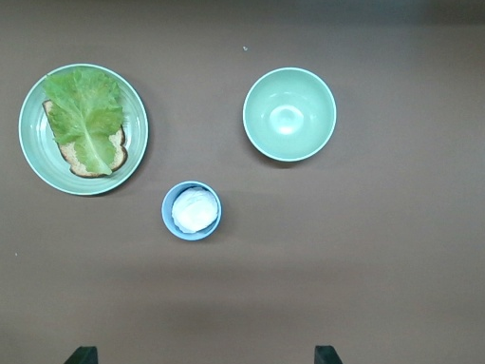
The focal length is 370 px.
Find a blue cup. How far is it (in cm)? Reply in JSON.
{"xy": [176, 191], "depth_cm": 53.2}
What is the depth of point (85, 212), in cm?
59.3
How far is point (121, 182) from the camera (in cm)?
56.6
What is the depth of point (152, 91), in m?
0.58
